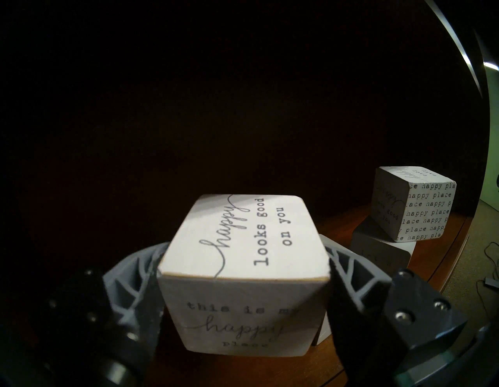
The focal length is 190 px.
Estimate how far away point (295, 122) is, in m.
0.37
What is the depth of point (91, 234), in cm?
26.6
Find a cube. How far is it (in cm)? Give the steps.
Pixel: (243, 269)
Endpoints: (158, 274), (329, 276)
Size in pixels = sqrt((329 - 158)^2 + (276 - 274)^2) = 171 px
Real size ≈ 7.6 cm
Depth = focal length * real size / size in pixels = 190 * 7.6 / 171 = 8.4 cm
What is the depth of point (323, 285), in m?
0.08
